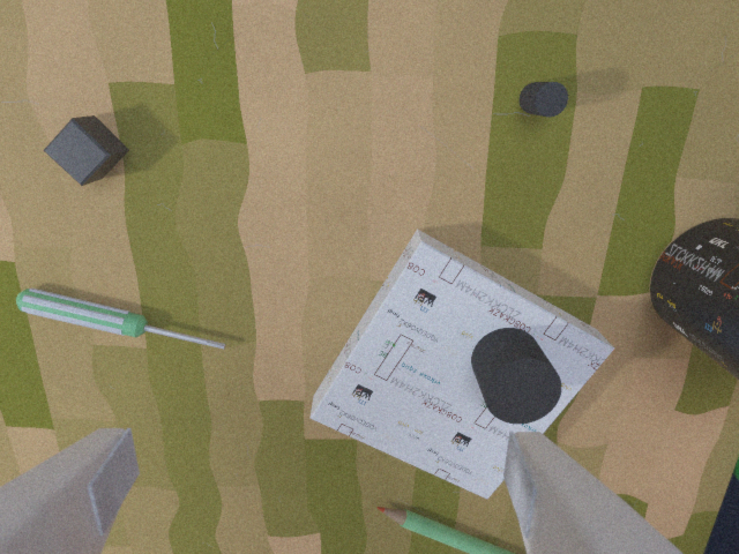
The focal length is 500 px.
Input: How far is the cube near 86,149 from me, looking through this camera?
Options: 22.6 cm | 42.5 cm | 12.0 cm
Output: 22.6 cm
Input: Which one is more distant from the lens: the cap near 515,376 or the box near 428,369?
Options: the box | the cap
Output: the box
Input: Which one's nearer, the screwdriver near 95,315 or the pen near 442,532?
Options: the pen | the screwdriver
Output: the screwdriver
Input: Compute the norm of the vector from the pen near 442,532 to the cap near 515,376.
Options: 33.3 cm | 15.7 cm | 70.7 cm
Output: 15.7 cm
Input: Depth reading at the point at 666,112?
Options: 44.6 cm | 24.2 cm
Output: 24.2 cm
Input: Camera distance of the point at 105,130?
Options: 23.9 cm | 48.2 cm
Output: 23.9 cm
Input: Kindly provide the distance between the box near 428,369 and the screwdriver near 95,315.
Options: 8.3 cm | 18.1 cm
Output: 18.1 cm
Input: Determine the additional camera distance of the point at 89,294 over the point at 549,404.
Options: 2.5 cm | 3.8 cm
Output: 3.8 cm
